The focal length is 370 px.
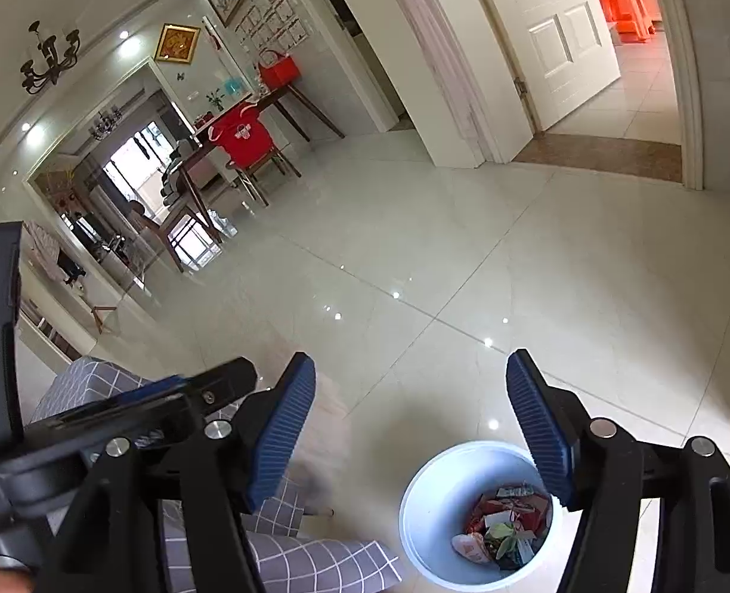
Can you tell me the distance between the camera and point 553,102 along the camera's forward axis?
1383mm

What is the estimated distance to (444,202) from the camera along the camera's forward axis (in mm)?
1479

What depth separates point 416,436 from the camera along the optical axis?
33.81 inches

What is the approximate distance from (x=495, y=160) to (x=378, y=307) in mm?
841

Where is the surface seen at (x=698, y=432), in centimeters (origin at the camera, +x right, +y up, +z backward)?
(63.4, -29.6, -46.3)

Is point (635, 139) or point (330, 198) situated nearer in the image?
point (635, 139)

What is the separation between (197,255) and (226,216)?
0.539 metres

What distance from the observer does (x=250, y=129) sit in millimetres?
2470

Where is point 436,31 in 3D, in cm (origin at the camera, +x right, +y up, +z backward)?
(23.4, 96.2, -107.7)

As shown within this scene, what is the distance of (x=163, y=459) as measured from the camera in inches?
2.89

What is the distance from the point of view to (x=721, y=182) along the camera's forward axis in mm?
681

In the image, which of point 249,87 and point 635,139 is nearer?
point 635,139

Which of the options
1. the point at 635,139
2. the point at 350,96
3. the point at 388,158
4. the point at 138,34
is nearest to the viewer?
the point at 635,139

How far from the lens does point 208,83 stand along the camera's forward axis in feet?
11.818

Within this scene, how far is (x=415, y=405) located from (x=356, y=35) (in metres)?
2.477

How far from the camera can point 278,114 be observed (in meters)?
3.428

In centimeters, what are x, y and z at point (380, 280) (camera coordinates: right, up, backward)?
(5.6, 5.8, -135.3)

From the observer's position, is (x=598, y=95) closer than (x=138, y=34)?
Yes

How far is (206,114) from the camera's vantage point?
3.745 metres

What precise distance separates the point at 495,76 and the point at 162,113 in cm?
483.8

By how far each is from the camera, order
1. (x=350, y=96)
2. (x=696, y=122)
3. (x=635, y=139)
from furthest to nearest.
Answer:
1. (x=350, y=96)
2. (x=635, y=139)
3. (x=696, y=122)

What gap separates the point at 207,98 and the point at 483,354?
14.215ft

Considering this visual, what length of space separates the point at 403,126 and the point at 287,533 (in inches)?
101.30
